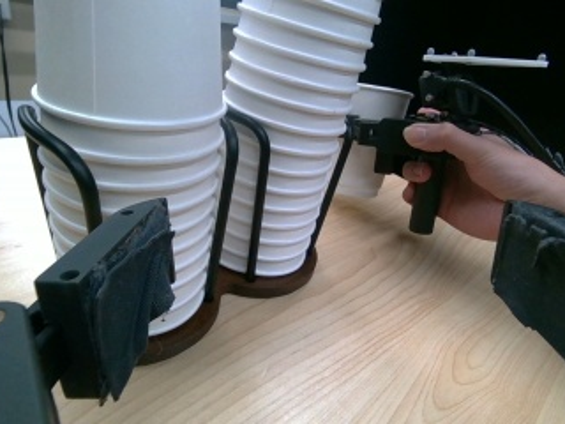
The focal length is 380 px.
Operator: State how much farther from the camera pixel (514, 325) is than pixel (410, 359). (Unit: inches)
Robot: approximately 2.0 inches
Operator: which one closer to camera, pixel (67, 310) or pixel (382, 401)?
Robot: pixel (67, 310)
Operator: What's the camera's distance to pixel (373, 387), in inches?
Robot: approximately 9.3 inches
Operator: What's the distance to pixel (332, 124) from the camera position, in inches?
Robot: approximately 9.6 inches
Operator: What's the camera's distance to pixel (22, 188), in inches?
Robot: approximately 14.0 inches
